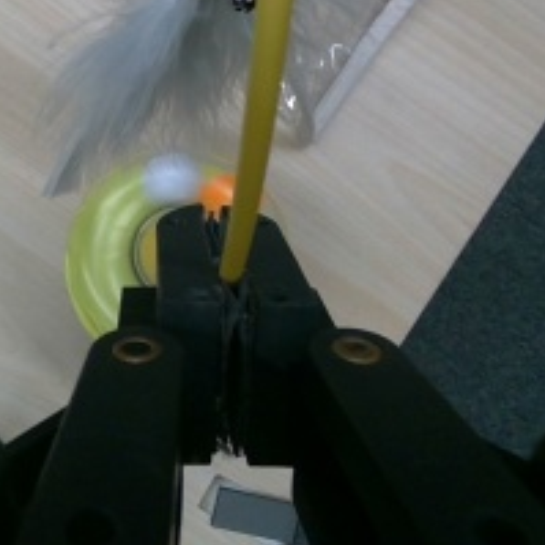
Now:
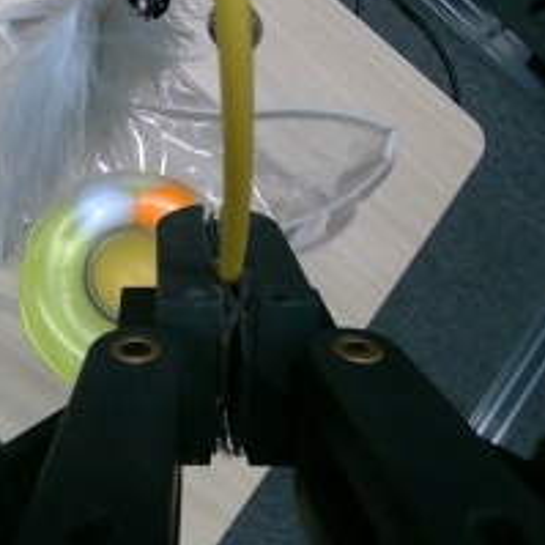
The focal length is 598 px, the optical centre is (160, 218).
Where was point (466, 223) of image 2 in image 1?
out of view
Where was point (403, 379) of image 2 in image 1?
on the gripper
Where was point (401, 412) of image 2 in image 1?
on the gripper
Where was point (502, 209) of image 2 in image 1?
out of view
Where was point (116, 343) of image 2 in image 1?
on the gripper
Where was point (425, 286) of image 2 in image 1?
out of view
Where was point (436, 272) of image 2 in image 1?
out of view
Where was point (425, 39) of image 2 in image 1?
out of view
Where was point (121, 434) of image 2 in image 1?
on the gripper
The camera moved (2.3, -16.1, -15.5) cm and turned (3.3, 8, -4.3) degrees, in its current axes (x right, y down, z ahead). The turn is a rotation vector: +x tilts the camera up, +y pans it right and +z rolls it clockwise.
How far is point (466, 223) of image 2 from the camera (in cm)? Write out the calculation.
Match in image 1: out of view, so can't triangulate
Depth by eye ≈ 123.7 cm
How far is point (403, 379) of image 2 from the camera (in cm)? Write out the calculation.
Match in image 1: it moves with the camera, so can't triangulate
Depth by eye ≈ 6.7 cm
